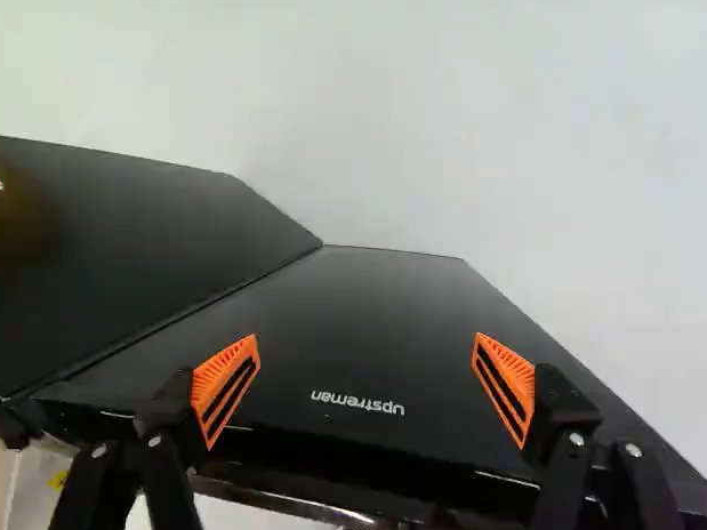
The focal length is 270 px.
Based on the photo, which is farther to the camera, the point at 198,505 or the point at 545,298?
the point at 198,505

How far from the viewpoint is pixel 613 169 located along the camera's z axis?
0.759 meters

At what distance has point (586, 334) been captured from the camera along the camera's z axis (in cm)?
84.7

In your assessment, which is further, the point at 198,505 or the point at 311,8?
the point at 198,505

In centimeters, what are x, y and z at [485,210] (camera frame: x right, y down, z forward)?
(41.3, -16.6, 83.9)

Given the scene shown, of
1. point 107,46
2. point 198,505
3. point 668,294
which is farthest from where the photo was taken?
point 198,505

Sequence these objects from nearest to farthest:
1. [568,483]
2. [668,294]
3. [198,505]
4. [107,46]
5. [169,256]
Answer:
[568,483] < [169,256] < [668,294] < [107,46] < [198,505]

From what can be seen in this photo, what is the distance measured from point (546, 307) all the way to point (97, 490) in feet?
3.468

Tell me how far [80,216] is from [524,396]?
0.509 m

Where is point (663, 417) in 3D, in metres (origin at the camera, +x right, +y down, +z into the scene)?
(1.077, 0.528, 0.839)

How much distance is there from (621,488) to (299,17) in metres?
1.122

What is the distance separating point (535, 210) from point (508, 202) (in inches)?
3.22

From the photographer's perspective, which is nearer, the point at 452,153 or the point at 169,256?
the point at 169,256

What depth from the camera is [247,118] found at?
2.999ft

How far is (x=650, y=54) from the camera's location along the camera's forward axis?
27.31 inches

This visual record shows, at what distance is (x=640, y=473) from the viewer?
81 millimetres

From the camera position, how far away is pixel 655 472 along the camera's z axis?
0.081 m

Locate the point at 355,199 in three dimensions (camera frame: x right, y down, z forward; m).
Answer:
(0.010, -0.210, 0.901)

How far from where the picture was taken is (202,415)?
119 mm

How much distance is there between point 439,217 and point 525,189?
26.2 centimetres

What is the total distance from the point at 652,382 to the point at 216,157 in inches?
65.19

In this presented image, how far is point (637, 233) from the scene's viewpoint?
2.538 feet

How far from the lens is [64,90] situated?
100.9 cm
